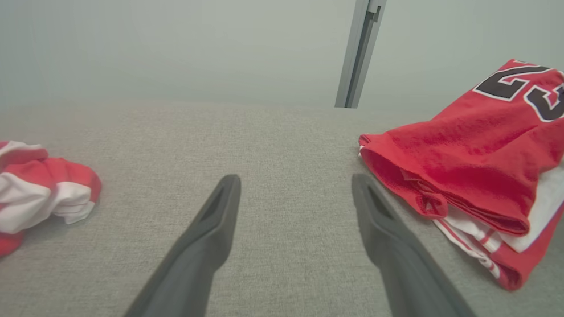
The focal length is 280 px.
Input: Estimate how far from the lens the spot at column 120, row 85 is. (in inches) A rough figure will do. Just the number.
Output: 27
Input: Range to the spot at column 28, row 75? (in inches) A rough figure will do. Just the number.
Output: 25
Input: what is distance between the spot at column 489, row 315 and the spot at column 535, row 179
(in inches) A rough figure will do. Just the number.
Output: 4
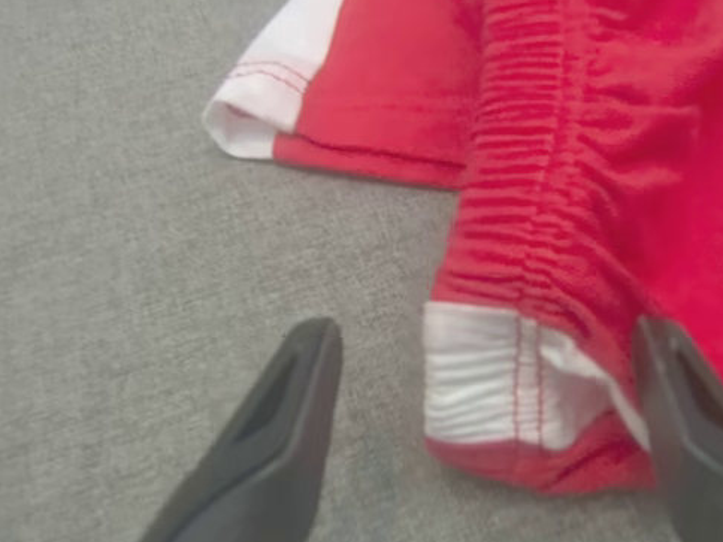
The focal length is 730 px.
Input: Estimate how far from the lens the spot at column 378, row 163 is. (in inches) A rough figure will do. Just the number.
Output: 6
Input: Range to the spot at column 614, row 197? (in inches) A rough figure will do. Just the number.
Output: 4
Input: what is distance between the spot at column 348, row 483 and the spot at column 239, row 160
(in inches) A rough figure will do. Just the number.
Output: 3
